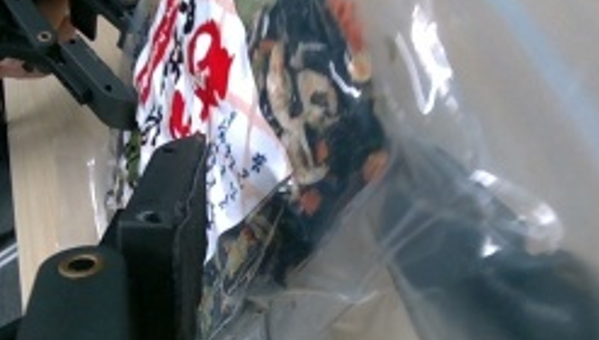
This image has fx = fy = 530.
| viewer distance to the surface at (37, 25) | 20.5 cm |
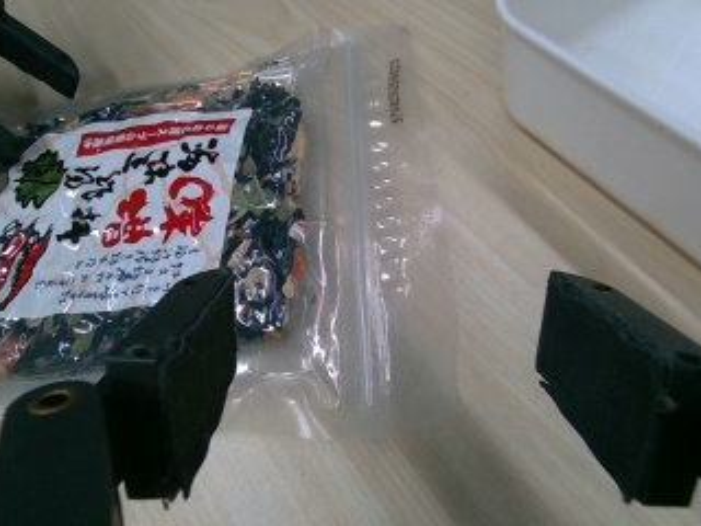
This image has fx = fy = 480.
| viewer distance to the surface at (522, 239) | 17.0 cm |
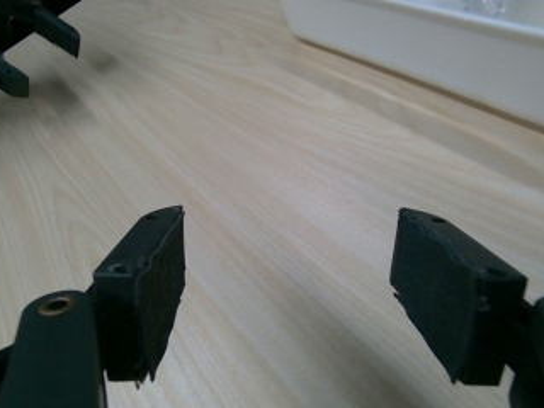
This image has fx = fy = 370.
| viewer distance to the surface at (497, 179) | 16.5 cm |
